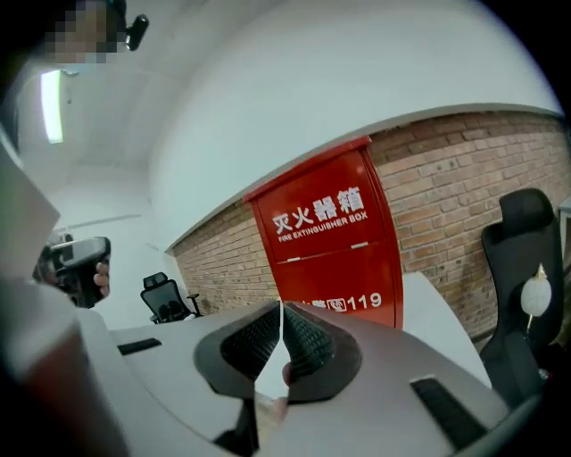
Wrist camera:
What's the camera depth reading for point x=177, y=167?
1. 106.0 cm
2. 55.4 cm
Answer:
1
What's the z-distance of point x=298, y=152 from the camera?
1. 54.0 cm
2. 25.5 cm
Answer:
1
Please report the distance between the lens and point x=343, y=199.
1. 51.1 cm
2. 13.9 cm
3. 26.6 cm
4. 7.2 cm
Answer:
3
